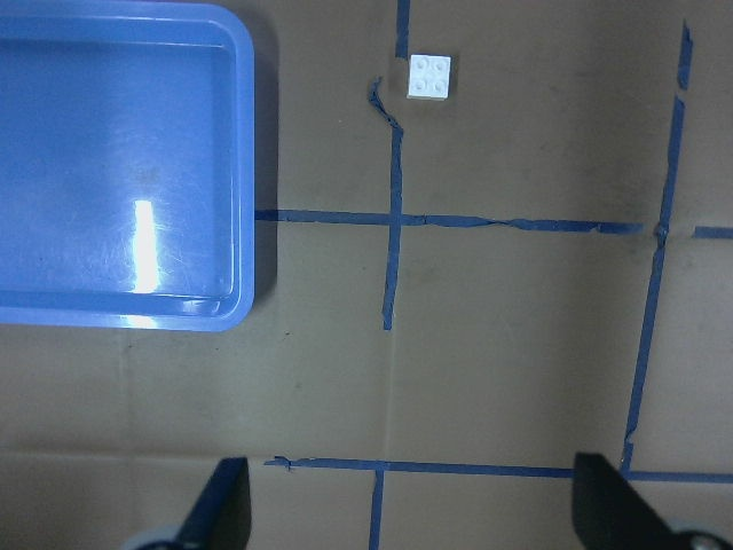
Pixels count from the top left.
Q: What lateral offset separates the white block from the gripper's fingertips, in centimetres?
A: 3.5 centimetres right
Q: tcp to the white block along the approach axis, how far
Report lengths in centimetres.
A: 29.0 centimetres
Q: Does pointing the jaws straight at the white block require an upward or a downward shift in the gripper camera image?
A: Up
